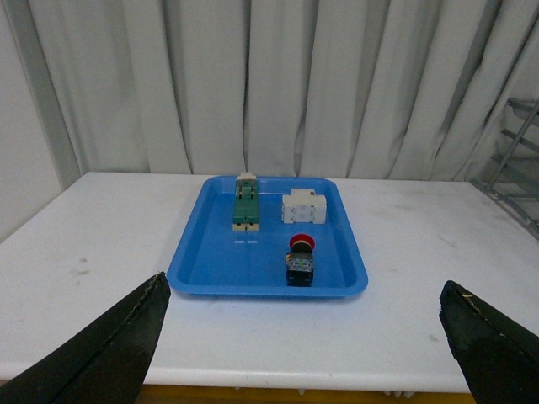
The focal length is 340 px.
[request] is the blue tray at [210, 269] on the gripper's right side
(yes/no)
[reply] no
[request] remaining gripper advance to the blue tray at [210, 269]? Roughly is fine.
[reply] 30 centimeters
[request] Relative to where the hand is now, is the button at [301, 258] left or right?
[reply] right
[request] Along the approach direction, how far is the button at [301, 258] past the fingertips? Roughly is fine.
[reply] 29 centimeters
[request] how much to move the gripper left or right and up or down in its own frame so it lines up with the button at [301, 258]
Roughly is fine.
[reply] right 4 centimeters, then down 22 centimeters
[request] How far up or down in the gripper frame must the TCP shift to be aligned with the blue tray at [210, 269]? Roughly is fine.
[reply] down 26 centimeters
